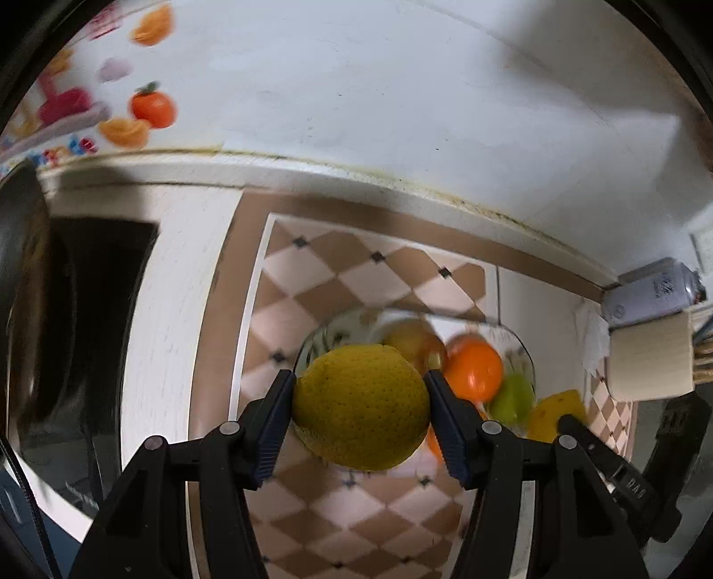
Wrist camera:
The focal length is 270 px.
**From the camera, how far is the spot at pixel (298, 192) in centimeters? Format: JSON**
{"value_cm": 28.5}

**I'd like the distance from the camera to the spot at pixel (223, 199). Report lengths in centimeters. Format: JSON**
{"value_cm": 26.6}

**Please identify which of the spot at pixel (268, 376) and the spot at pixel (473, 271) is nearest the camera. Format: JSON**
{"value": "spot at pixel (268, 376)"}

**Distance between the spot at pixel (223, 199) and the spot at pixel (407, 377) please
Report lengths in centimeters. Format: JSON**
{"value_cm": 28.1}

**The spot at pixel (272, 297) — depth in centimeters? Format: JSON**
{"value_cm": 25.5}

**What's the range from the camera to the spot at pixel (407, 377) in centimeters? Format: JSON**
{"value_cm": 9.6}

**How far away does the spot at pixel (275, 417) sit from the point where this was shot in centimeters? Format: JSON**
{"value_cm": 8.6}

